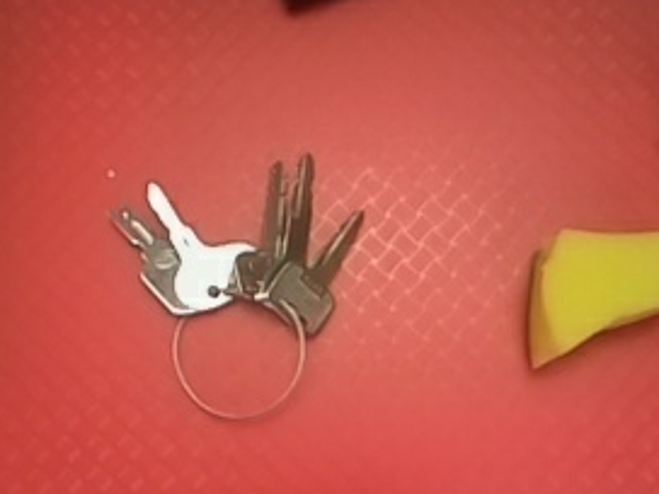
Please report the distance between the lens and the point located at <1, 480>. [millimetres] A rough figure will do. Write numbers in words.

Two hundred eighty-four millimetres

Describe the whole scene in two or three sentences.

A bunch of metal keys on a thin round ring lies on a red surface with a woven-looking texture. One key catches the light and looks bright white, while the others look darker. A yellow object reaches in from the right edge, and a bit of something dark shows at the top.

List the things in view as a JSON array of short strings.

["bunch of keys on a metal ring", "yellow object at the right edge", "dark object at the top edge", "red textured surface"]

